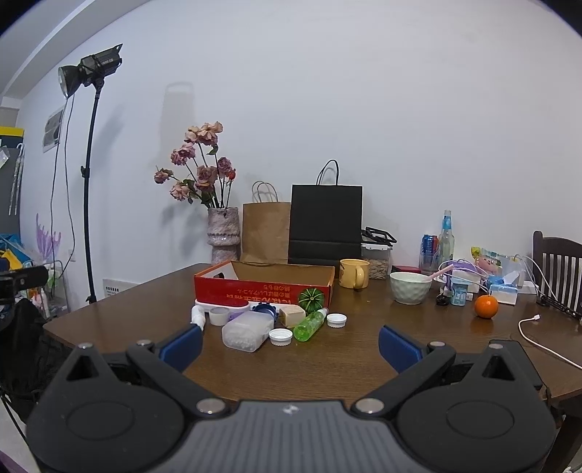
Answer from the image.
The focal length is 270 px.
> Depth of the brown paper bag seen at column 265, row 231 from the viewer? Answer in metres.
The brown paper bag seen at column 265, row 231 appears at a camera distance of 1.040 m.
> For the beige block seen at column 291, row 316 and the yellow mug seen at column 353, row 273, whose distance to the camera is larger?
Between the yellow mug seen at column 353, row 273 and the beige block seen at column 291, row 316, the one that lies farther from the camera is the yellow mug.
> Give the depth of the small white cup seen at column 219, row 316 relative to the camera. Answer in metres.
The distance between the lens and the small white cup seen at column 219, row 316 is 0.532 m.
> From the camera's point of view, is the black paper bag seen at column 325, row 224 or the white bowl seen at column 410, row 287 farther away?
Comparing the black paper bag seen at column 325, row 224 and the white bowl seen at column 410, row 287, the more distant object is the black paper bag.
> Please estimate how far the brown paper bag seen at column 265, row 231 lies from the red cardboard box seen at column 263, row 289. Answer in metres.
Measured in 3D, the distance from the brown paper bag seen at column 265, row 231 to the red cardboard box seen at column 263, row 289 is 0.466 m.
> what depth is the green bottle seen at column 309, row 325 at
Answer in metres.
Measured from the camera, the green bottle seen at column 309, row 325 is 0.489 m away.
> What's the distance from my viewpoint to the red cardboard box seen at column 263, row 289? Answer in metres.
Looking through the camera, the red cardboard box seen at column 263, row 289 is about 0.613 m away.
